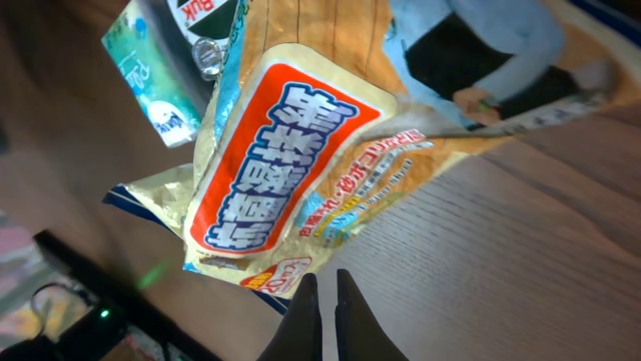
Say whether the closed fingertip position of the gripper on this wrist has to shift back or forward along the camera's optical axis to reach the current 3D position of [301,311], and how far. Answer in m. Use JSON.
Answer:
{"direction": "back", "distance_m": 0.024}

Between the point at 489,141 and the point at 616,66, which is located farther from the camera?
the point at 489,141

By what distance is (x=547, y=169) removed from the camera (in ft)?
0.439

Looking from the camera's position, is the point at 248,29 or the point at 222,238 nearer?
the point at 248,29

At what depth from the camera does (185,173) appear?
153 millimetres

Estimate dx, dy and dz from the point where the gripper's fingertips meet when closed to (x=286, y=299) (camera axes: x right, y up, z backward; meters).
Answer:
(-0.019, -0.039, -0.105)

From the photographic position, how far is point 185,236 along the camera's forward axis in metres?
0.131

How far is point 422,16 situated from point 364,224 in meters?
0.110

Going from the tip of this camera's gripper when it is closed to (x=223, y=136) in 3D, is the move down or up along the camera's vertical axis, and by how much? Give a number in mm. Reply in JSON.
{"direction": "up", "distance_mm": 48}

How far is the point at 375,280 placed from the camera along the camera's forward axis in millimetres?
215

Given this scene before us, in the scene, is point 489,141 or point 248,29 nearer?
point 248,29

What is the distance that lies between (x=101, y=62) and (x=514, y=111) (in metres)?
0.274

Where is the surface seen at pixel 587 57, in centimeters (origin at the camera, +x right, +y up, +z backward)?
(7.0, 3.2, -8.4)

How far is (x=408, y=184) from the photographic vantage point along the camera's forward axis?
0.469 ft

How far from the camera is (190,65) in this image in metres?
0.170

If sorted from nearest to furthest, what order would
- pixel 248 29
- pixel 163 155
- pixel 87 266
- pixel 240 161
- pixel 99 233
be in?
1. pixel 248 29
2. pixel 240 161
3. pixel 163 155
4. pixel 99 233
5. pixel 87 266

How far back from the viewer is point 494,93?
9.2 centimetres

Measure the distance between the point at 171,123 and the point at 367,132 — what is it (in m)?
0.122

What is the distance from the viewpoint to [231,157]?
0.103 m

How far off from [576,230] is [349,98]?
0.120m

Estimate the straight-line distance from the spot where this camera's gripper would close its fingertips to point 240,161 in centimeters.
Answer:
4.9

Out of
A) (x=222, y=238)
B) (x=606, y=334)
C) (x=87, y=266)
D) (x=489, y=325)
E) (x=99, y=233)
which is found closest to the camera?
(x=222, y=238)

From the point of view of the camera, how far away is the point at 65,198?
1.361ft

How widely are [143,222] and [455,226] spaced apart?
30.6 cm

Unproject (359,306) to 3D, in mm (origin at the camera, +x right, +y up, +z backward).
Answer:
(9, -28, -72)

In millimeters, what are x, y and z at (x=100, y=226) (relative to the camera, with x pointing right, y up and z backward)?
(-271, -59, -402)

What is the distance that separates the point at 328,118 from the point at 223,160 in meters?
0.036
